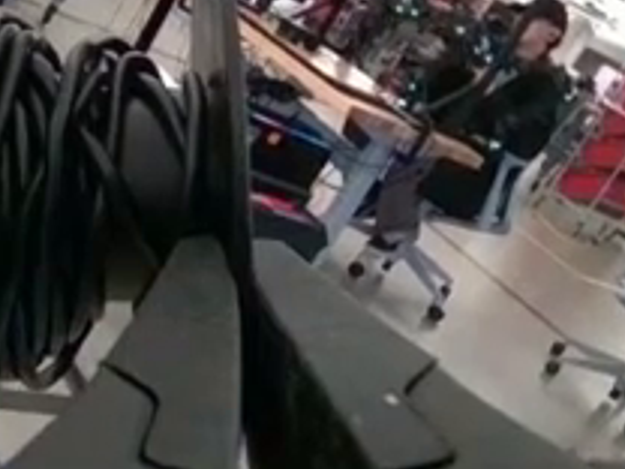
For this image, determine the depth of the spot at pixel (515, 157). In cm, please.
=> 357.3
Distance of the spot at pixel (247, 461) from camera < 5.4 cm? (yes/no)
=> no
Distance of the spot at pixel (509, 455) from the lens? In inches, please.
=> 2.6
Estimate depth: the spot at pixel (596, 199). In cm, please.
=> 518.7
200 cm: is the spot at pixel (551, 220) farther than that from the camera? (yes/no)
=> yes
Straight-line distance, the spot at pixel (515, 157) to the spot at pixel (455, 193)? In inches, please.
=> 9.9
